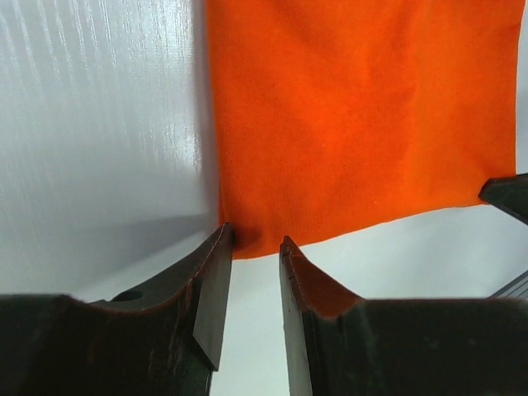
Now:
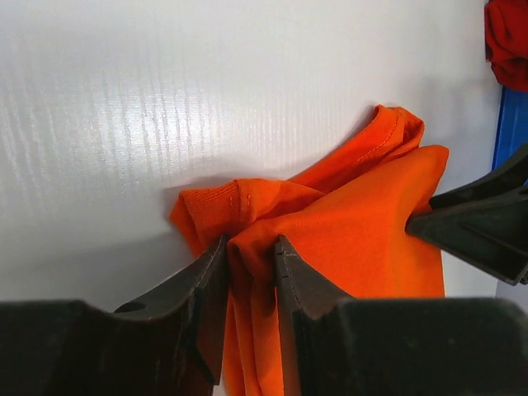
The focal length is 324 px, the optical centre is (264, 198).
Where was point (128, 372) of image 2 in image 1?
on the gripper
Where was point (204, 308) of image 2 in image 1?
on the gripper
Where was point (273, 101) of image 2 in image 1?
out of view
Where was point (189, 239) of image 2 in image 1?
moved
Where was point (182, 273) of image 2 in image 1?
on the gripper
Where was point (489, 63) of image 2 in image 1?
out of view
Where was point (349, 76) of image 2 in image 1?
out of view
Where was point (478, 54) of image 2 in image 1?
out of view
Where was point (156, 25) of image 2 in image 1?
out of view
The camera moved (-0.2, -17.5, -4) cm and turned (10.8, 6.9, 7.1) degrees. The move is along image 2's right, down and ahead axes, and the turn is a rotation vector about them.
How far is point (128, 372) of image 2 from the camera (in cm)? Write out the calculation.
Match in image 1: it moves with the camera, so can't triangulate
Depth by eye ≈ 4.9 cm
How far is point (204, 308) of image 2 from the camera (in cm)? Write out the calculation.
Match in image 1: it moves with the camera, so can't triangulate
Depth by eye ≈ 8.7 cm
